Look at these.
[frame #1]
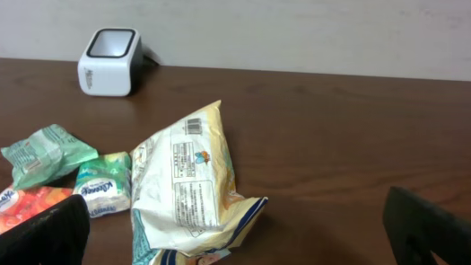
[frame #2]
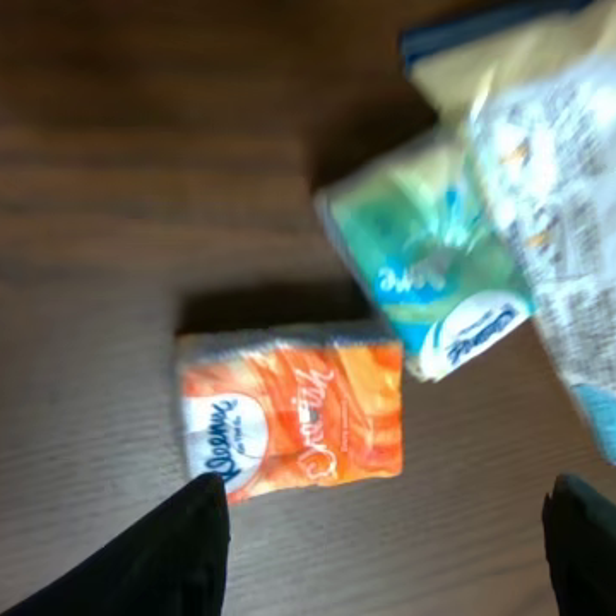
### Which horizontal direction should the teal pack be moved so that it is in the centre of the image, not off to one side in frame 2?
left

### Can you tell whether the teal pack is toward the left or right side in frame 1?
left

